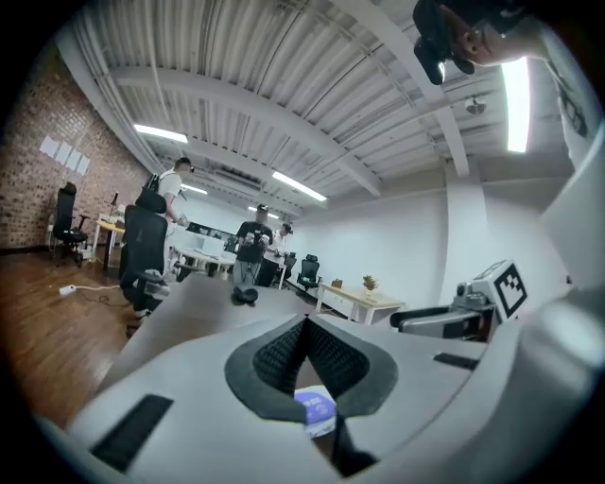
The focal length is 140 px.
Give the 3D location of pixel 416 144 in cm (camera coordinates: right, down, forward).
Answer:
(163.5, -145.5, 151.8)

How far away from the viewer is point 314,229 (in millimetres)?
4487

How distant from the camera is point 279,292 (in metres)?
1.071

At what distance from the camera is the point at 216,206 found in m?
4.726

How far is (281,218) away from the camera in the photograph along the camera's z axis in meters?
5.387

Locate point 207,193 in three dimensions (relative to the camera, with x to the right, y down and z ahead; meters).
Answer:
(-3.498, -1.808, 4.426)

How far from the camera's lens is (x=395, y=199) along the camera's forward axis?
7.923ft

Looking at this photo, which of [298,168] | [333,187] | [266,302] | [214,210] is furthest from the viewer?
[214,210]

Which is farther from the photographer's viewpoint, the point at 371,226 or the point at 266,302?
the point at 371,226

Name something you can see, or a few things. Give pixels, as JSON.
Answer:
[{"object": "pack", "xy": [317, 408]}]

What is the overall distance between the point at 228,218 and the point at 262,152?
314.1 cm

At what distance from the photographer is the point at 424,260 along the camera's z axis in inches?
72.09

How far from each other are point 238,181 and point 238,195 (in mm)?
1327

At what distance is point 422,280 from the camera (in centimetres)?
180.4

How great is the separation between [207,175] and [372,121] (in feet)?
13.836

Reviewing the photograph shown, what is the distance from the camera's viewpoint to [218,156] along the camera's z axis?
8.645ft

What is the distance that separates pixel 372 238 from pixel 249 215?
441.1 centimetres

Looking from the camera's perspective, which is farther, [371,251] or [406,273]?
[371,251]
